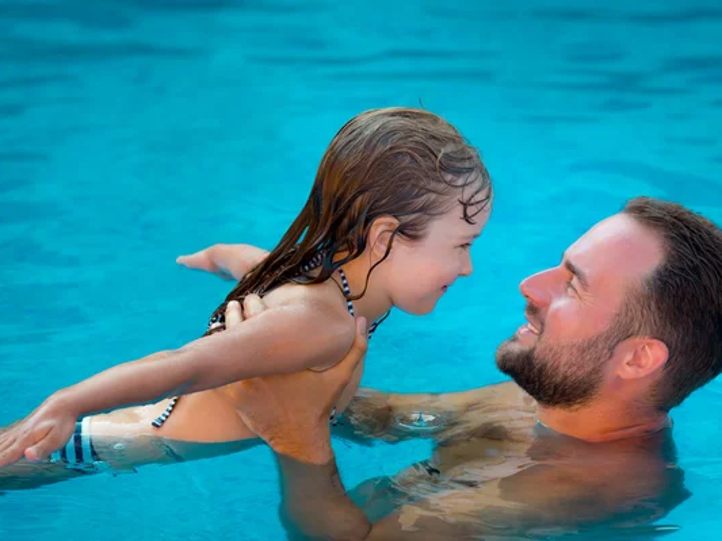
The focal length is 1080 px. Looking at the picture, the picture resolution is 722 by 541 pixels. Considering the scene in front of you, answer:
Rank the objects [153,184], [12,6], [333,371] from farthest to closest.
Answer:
[12,6] → [153,184] → [333,371]

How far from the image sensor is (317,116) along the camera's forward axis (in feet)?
21.6

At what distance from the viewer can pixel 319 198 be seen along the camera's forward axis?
3372 millimetres

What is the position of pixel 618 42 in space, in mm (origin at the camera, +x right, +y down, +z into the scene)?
(1803, -1599, 7585)

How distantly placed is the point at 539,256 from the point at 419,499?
2484 millimetres

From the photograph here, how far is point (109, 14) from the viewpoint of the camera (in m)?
7.82

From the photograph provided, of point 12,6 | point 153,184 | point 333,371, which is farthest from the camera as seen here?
point 12,6

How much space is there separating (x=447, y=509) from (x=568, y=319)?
26.1 inches

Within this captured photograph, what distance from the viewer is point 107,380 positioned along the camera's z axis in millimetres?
2467

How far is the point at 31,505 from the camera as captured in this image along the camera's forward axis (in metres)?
3.50

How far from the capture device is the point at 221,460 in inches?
146

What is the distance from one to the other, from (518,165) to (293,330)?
11.5ft

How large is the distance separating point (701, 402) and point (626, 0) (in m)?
4.65

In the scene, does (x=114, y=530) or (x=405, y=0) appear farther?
(x=405, y=0)

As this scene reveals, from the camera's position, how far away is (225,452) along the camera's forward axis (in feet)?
11.3

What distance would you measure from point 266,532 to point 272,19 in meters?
5.15

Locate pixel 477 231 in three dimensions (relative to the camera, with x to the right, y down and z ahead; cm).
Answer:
(37, -12, 341)

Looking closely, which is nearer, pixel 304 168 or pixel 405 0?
pixel 304 168

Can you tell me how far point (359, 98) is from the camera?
6770 millimetres

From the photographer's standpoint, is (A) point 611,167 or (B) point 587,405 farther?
(A) point 611,167

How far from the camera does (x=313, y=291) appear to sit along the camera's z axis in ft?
10.4

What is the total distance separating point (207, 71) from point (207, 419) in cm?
431

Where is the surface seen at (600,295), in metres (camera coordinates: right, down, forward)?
(0.70, 0.07, 3.16)
